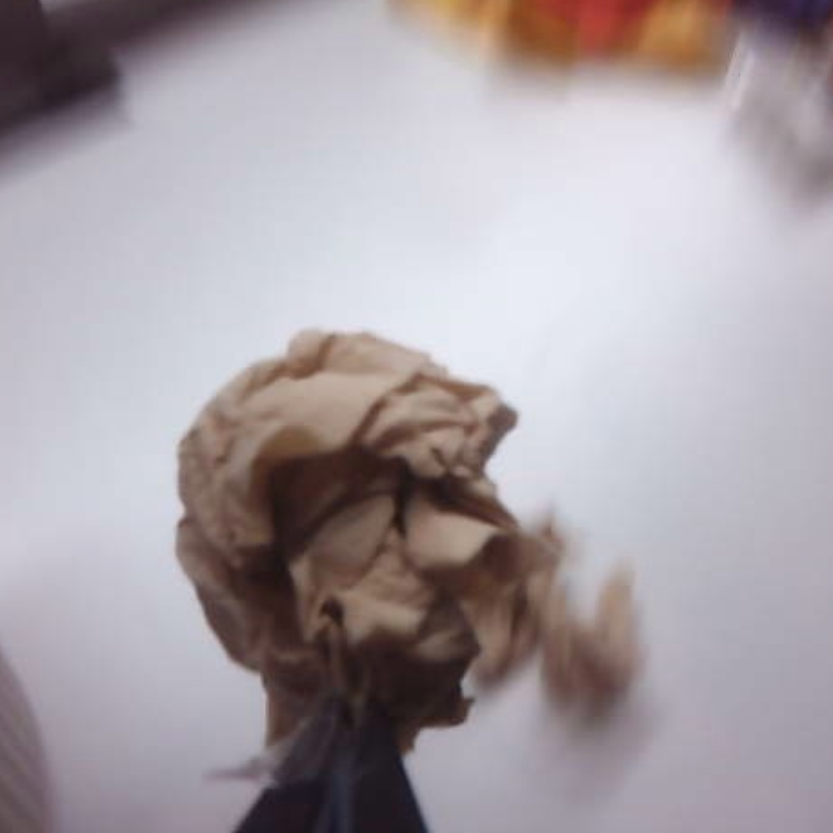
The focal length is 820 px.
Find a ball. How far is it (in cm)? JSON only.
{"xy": [348, 515], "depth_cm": 9.8}
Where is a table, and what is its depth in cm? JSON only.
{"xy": [712, 417], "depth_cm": 42.2}
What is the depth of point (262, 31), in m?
0.576
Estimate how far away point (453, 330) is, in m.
0.440
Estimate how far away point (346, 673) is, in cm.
9.3
